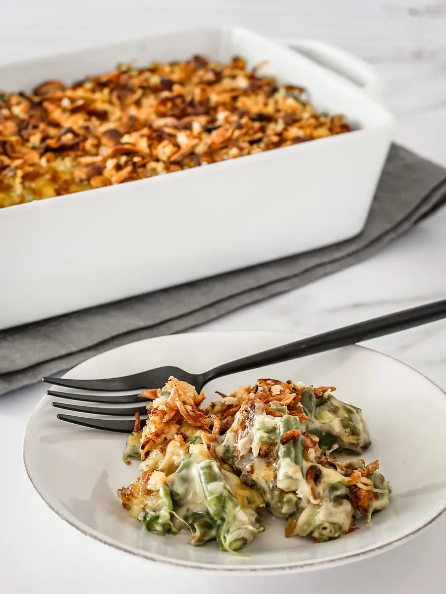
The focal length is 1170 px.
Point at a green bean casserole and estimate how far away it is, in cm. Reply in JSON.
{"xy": [250, 465], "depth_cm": 45.2}
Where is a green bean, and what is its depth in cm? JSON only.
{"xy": [226, 510], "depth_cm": 43.9}
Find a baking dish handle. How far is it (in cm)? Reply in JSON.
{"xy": [339, 63], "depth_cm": 74.7}
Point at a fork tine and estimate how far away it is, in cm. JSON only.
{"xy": [102, 383], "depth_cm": 51.3}
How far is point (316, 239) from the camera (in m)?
0.663
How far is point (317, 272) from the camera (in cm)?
65.9
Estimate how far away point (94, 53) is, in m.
0.778
